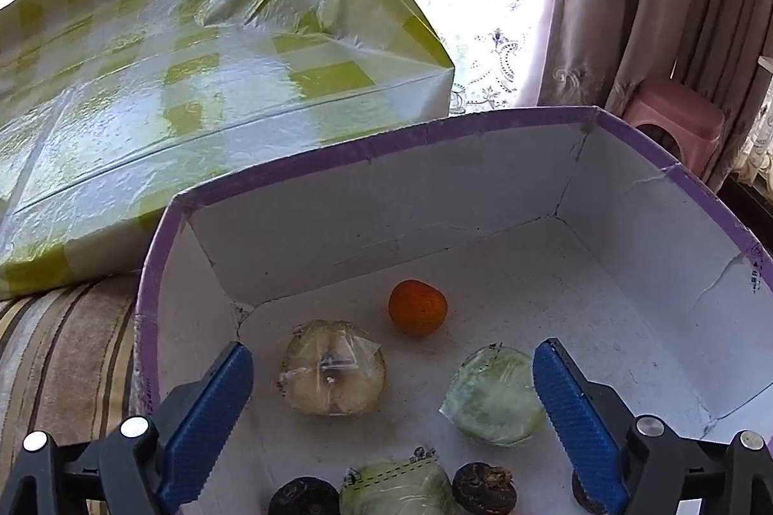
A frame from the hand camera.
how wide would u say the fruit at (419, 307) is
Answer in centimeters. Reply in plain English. roughly 3.8 cm
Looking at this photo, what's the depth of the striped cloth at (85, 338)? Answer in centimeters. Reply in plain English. Around 14.6 cm.
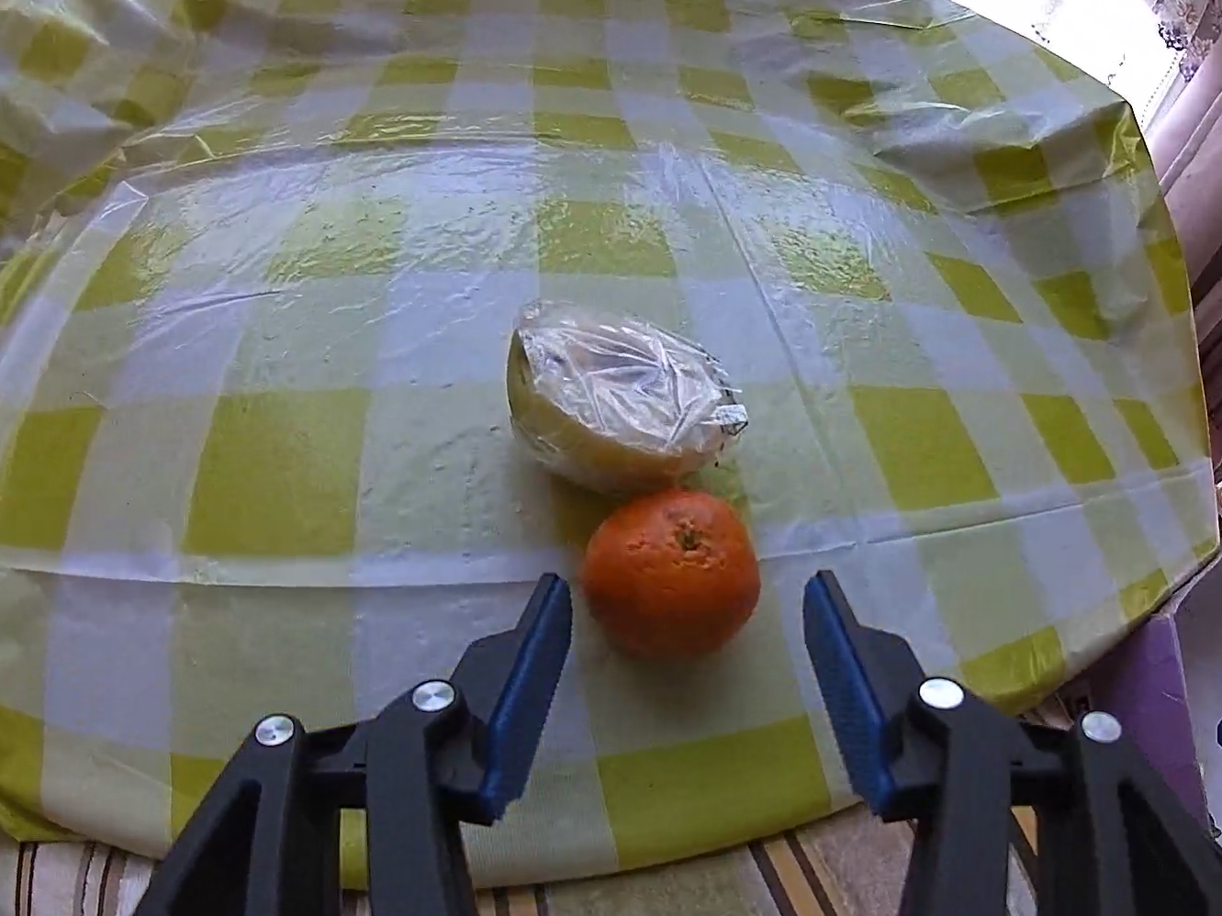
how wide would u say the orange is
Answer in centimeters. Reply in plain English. roughly 3.8 cm
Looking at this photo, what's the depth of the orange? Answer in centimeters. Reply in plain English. Around 11.5 cm.
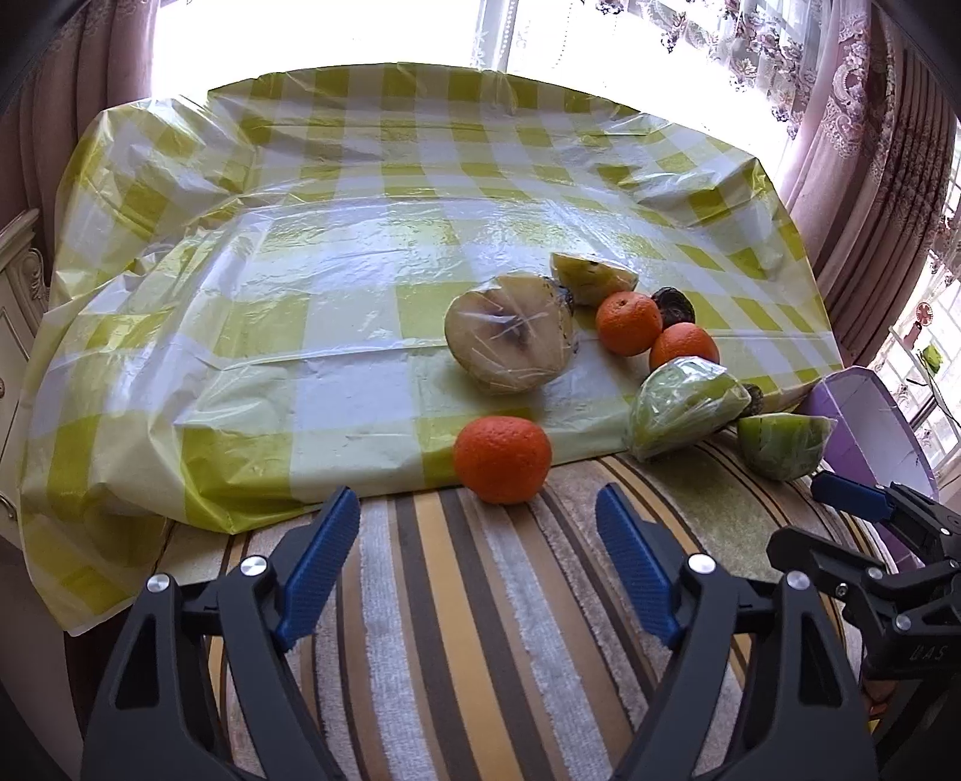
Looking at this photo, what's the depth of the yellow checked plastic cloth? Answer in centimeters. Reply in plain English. Around 24.8 cm.
